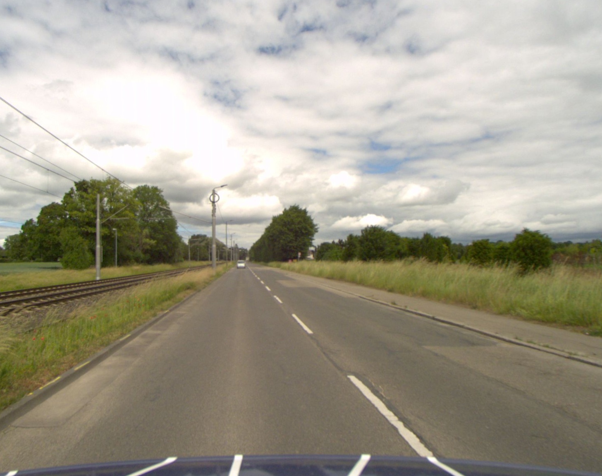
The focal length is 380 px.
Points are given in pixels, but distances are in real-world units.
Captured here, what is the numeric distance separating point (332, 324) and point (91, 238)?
54.4 metres

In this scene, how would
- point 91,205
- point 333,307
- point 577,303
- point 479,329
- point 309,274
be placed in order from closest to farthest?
1. point 479,329
2. point 577,303
3. point 333,307
4. point 309,274
5. point 91,205

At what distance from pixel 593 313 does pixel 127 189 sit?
202ft

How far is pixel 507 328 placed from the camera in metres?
9.74

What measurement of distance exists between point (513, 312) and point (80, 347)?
1069 cm

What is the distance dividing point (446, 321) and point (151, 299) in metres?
8.78

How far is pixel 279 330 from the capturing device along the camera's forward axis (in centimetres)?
904

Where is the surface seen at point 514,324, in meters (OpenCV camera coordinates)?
(5.22, 2.20, 10.33)

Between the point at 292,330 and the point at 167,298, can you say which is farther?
the point at 167,298

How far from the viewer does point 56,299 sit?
15443 mm

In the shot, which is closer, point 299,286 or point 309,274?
point 299,286

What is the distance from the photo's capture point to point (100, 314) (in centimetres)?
960

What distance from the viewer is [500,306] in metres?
11.6

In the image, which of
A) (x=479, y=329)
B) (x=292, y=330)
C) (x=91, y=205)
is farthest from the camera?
(x=91, y=205)

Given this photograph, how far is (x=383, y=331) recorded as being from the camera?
9.36 metres

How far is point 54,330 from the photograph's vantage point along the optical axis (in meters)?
7.21

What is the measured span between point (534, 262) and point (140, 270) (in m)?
45.4

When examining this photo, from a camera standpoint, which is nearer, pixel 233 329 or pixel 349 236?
pixel 233 329

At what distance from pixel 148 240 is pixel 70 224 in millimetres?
22555

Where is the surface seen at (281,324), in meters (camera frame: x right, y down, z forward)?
(-0.57, 2.30, 9.96)

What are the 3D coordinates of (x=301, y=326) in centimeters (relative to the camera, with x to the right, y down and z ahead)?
(-5, 227, 964)

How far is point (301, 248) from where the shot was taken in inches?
2872

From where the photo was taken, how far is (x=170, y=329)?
9.21 metres
